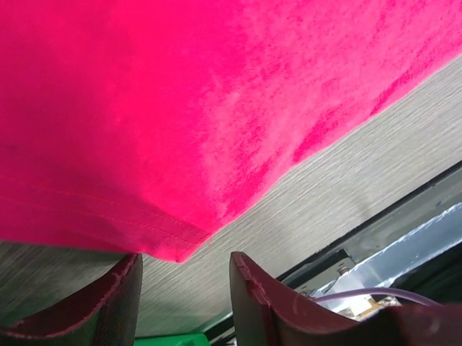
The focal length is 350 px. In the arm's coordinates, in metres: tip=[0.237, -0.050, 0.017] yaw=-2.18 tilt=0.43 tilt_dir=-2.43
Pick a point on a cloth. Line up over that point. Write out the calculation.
Cloth: at (110, 124)
Spot straight below the gripper: (182, 244)
Offset right in the image ≈ -0.017 m
Offset up in the image ≈ 0.076 m
Image right, in the arm's axes = (cos(yaw), sin(yaw)) = (cos(-2.18), sin(-2.18)) = (-0.572, -0.820)
Image up, in the arm's axes = (-sin(yaw), cos(yaw)) = (0.820, -0.572)
Move = offset right * image right + offset up * image up = -0.017 * (-0.572, -0.820) + 0.076 * (0.820, -0.572) = (0.072, -0.030) m
Goal = tip + move = (0.237, -0.050) + (0.072, -0.030) = (0.309, -0.080) m
Length of the move = sqrt(0.072^2 + (-0.030)^2) = 0.078 m
Already lined up (within 0.02 m)? 0.078 >= 0.02, so no
